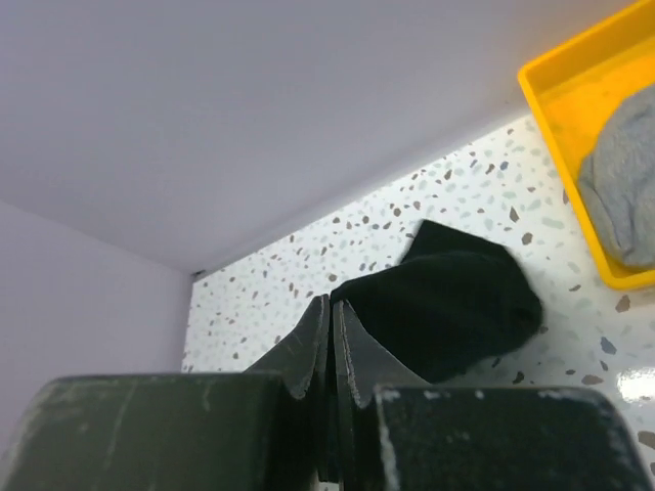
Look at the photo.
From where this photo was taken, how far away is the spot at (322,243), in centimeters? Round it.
84 cm
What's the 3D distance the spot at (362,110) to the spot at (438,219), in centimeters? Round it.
22 cm
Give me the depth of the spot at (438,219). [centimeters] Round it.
68 cm
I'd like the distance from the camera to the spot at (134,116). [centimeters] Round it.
66 cm
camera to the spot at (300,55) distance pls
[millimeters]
576 mm
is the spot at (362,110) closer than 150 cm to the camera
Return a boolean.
true
